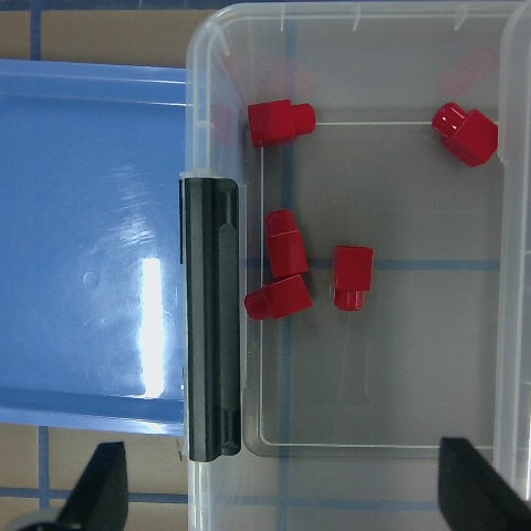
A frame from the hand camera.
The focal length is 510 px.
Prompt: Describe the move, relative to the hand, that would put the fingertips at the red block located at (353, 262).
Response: Right 8.5 cm, up 2.9 cm, forward 29.4 cm.

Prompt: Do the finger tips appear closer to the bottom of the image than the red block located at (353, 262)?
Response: Yes.

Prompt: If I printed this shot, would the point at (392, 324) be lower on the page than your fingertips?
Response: No.

